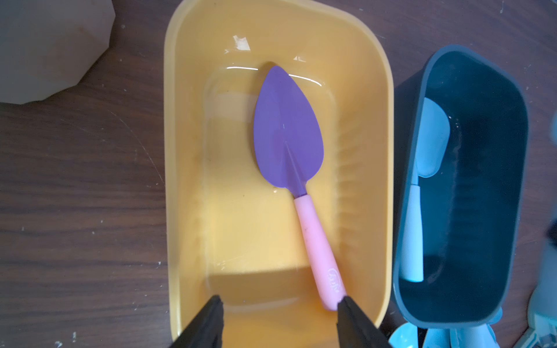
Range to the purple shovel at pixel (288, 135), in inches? Approximately 7.4 inches.
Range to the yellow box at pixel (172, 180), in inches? Approximately 4.5 inches.
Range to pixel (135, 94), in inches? Approximately 6.6 inches.
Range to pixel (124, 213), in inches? Approximately 6.5 inches.
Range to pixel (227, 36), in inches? Approximately 6.3 inches.
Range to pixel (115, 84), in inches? Approximately 6.4 inches.
